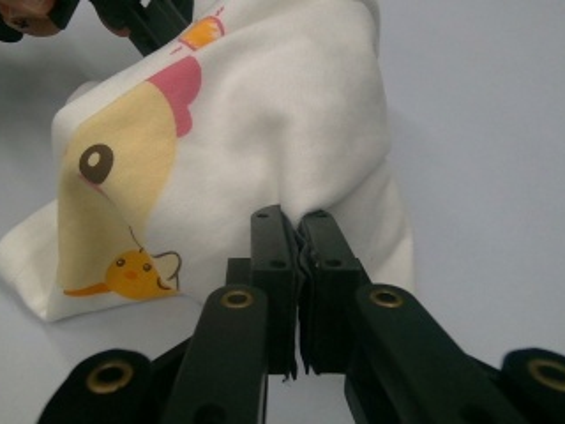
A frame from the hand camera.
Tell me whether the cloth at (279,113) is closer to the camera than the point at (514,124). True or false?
true
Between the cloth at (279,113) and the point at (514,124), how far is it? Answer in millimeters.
roughly 189 mm
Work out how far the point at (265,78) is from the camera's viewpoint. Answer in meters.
roughly 0.117 m
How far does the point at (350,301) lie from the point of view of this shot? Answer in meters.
roughly 0.074 m
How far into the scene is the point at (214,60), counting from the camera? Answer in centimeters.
roughly 11.8 cm
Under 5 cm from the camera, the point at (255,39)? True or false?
false
